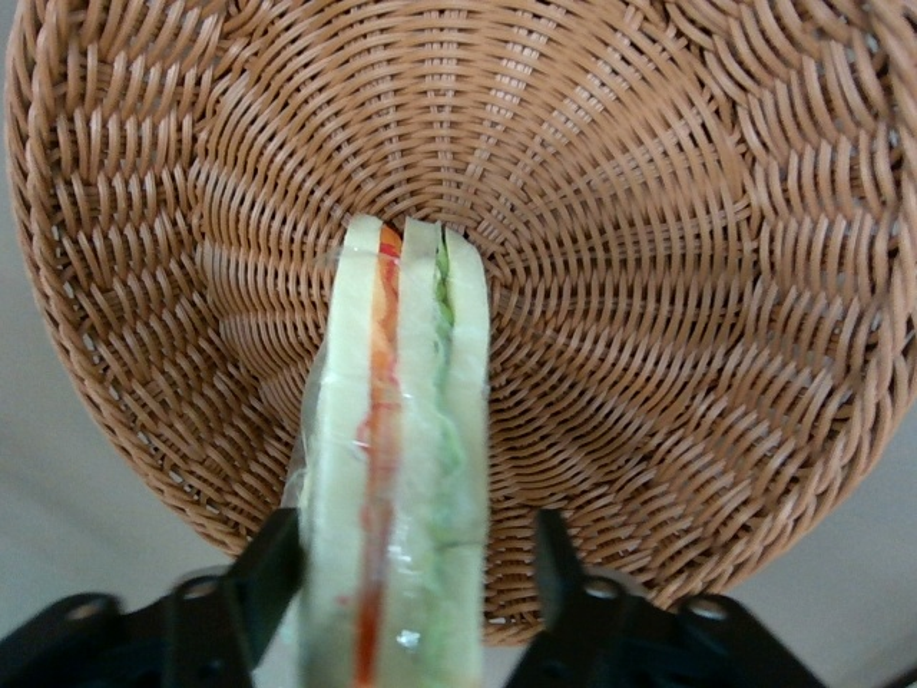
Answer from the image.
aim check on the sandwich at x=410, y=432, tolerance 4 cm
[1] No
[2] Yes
2
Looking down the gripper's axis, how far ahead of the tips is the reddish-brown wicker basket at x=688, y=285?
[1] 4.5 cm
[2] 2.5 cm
1
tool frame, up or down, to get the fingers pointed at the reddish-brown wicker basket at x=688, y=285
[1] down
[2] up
2
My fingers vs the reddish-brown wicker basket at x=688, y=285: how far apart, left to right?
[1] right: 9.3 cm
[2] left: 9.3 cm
1
